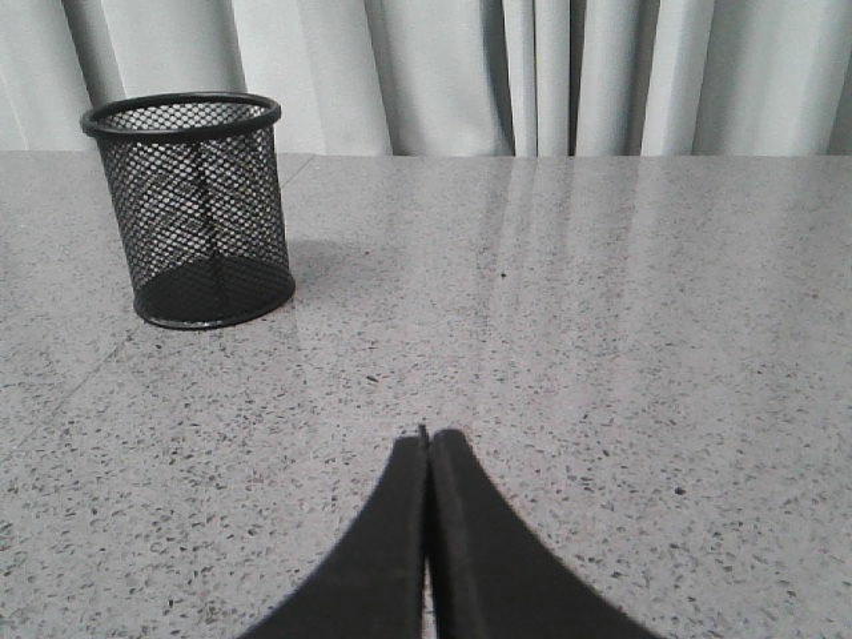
Prompt: Please state the horizontal and vertical adjustment that aligns the gripper's axis with the bucket located at (197,208). Reply in plain English.
Response: Move 0.104 m to the left and 0.008 m up to align with the bucket located at (197,208).

Prompt: How far forward until the jaws are level with the bucket located at (197,208)? Reply in plain English.
Response: That'd be 0.198 m.

